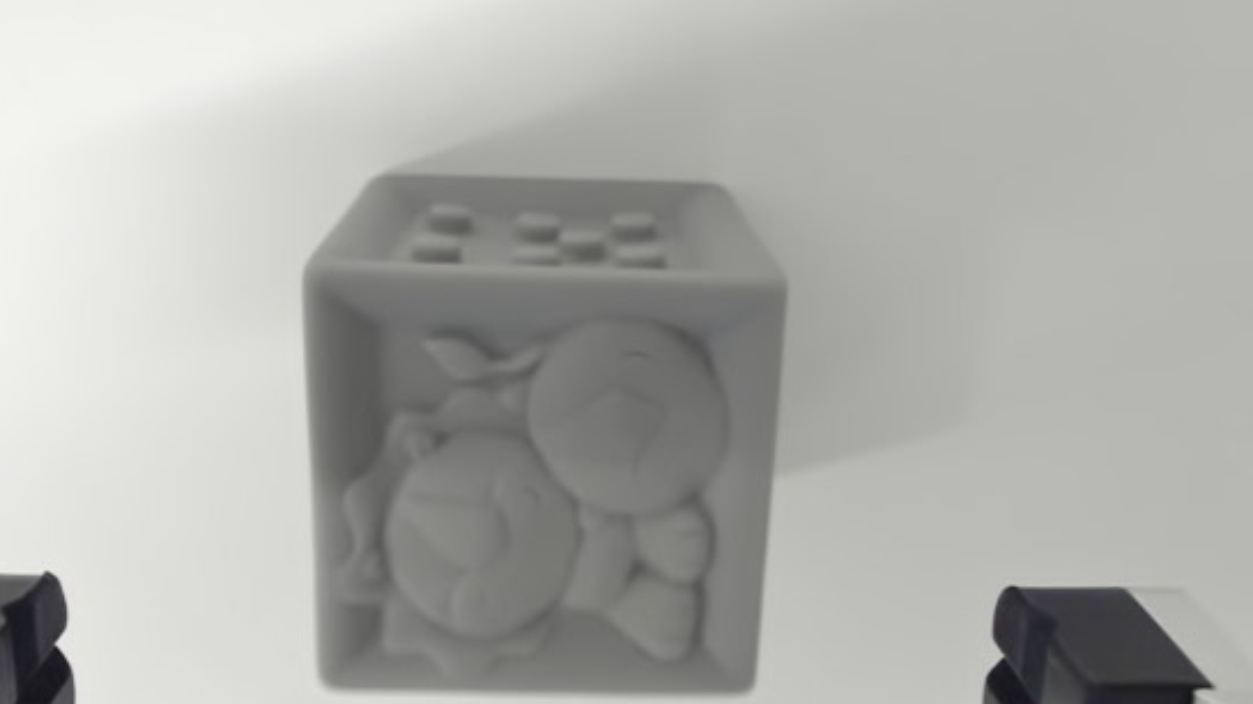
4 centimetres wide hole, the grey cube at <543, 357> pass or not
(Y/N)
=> N.
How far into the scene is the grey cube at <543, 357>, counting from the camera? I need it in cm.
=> 13.2 centimetres.
